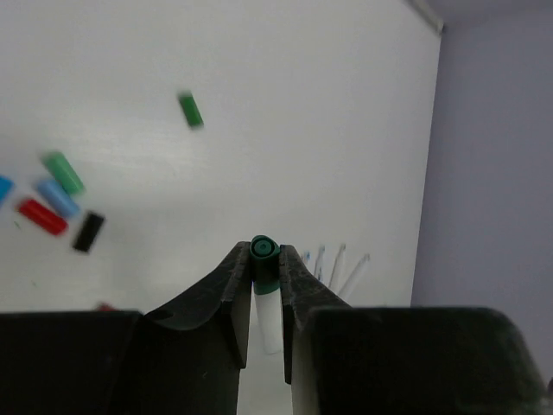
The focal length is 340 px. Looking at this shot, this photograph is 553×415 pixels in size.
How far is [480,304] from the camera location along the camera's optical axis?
27.68 inches

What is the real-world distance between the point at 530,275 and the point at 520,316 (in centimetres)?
8.6

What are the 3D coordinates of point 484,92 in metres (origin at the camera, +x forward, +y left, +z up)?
(0.669, -0.410, 0.239)

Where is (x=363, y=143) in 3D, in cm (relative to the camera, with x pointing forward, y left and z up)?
(51.2, -12.8, 10.3)

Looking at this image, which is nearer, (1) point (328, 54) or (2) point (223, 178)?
(2) point (223, 178)

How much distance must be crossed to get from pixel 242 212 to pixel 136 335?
0.319 m

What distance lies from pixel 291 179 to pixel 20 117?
0.265 metres

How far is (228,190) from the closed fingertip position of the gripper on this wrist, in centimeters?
19.8

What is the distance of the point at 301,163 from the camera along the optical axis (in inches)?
16.25

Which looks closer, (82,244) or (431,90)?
(82,244)

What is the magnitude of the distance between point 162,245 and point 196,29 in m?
0.188

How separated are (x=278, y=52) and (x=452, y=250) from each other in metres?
0.588

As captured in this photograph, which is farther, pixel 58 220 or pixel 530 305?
pixel 530 305

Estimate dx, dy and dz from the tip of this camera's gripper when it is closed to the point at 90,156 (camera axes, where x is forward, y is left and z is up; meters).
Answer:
(0.092, 0.130, 0.057)

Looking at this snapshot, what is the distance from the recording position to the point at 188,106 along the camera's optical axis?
0.956ft

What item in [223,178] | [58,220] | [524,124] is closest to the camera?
[58,220]

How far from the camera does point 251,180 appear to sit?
0.360 m

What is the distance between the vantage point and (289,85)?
37.8 centimetres

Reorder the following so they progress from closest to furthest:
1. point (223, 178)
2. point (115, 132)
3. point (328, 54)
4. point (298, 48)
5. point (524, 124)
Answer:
point (115, 132), point (223, 178), point (298, 48), point (328, 54), point (524, 124)

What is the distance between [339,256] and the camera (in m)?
0.506

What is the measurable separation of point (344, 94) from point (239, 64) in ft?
0.606

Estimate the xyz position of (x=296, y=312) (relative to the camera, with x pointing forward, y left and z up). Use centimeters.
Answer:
(7.4, -0.4, -2.2)

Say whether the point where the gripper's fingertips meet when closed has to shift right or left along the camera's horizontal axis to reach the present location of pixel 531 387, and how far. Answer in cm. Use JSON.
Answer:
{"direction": "right", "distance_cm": 2.8}

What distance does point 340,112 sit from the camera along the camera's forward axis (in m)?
0.457

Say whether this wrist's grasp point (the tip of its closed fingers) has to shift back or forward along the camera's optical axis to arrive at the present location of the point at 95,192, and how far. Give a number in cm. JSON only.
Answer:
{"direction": "forward", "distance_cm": 9.9}

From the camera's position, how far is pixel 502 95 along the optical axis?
2.129 feet

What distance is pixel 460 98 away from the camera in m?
0.699
